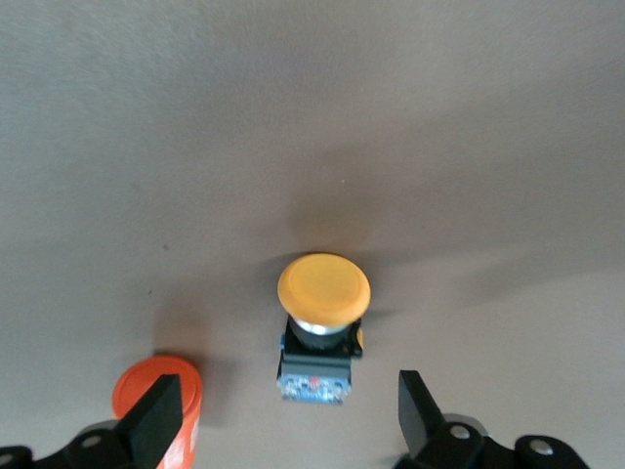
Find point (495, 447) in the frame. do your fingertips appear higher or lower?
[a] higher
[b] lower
[a] higher
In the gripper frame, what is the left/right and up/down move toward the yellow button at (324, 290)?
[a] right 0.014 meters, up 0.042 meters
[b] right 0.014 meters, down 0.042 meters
[a] right 0.014 meters, up 0.042 meters
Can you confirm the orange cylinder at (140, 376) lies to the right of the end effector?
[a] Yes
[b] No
[b] No
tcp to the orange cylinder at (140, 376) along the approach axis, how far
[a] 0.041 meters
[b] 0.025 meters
[a] 0.041 meters
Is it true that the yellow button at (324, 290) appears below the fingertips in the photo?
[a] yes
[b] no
[b] no
